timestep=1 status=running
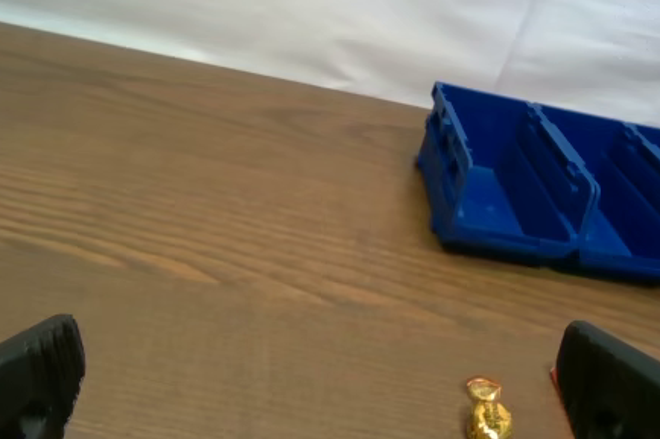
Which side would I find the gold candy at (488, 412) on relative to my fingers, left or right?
right
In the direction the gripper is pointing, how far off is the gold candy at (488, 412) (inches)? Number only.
4.3
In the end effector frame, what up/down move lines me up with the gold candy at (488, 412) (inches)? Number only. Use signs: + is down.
+6.2
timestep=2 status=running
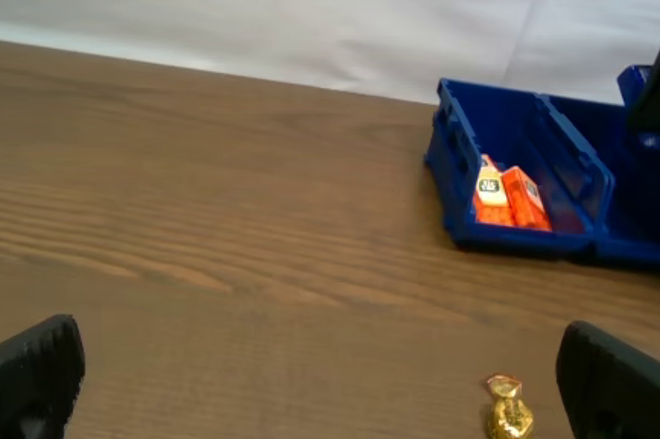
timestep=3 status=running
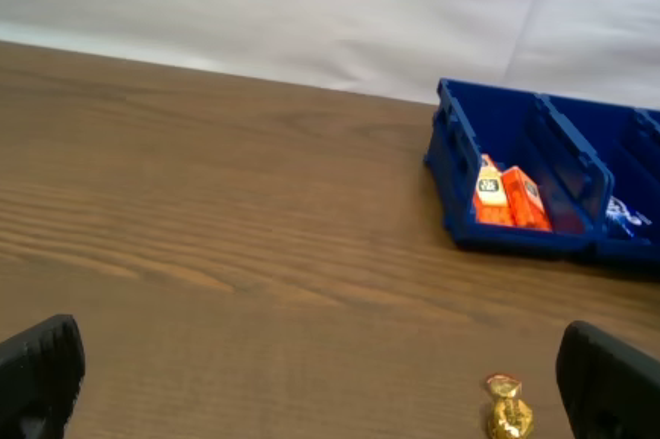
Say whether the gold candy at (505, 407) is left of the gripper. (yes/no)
no
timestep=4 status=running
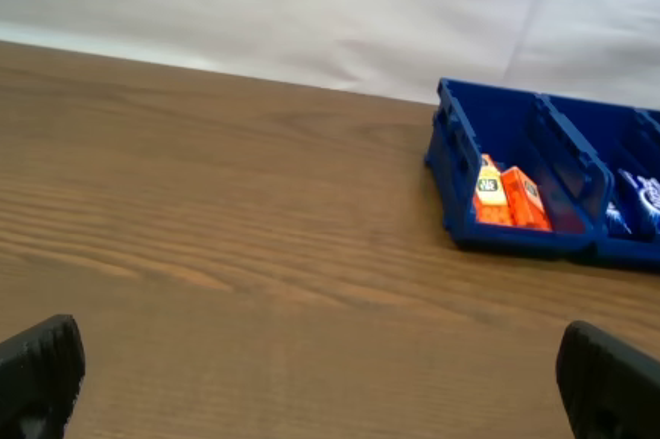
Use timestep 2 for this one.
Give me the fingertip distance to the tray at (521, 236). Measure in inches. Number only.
12.2
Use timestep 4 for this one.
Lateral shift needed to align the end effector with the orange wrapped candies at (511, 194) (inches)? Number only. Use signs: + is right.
+5.8
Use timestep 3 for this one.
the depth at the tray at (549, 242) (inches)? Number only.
14.3
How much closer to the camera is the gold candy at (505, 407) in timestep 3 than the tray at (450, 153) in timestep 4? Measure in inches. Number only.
6.2
